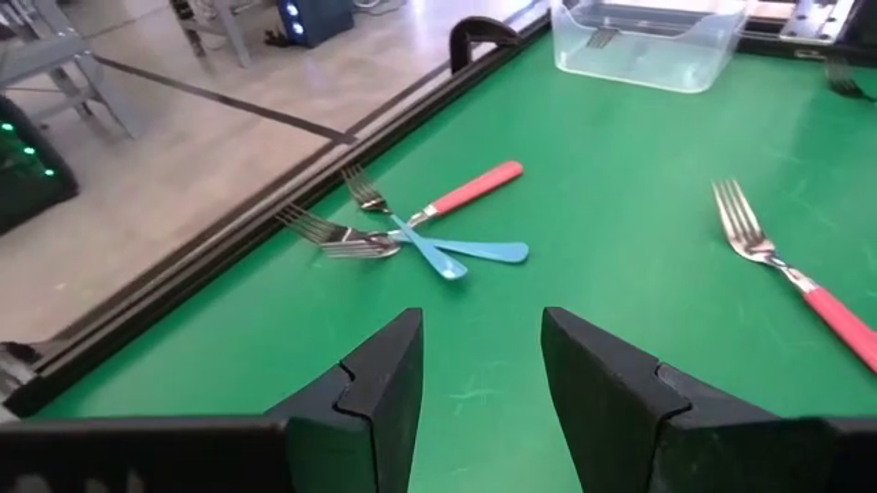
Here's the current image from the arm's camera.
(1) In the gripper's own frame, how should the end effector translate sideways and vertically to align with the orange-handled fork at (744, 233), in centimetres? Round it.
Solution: right by 21 and down by 4
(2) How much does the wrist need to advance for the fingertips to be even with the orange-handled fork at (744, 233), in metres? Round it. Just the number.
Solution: 0.21
